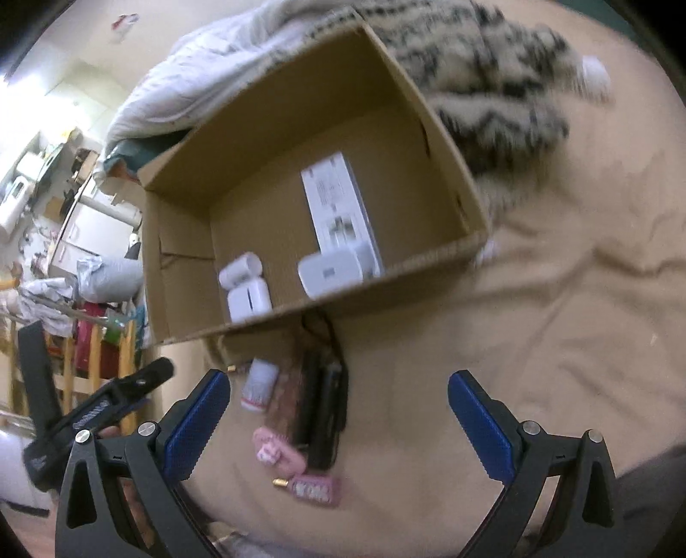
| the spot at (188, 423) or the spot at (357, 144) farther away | the spot at (357, 144) |
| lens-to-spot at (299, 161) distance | 249 mm |
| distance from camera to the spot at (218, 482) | 233 mm |
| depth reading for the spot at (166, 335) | 219 mm |
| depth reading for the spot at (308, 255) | 246 mm |
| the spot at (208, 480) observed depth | 241 mm |
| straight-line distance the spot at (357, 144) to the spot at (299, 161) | 66 mm |
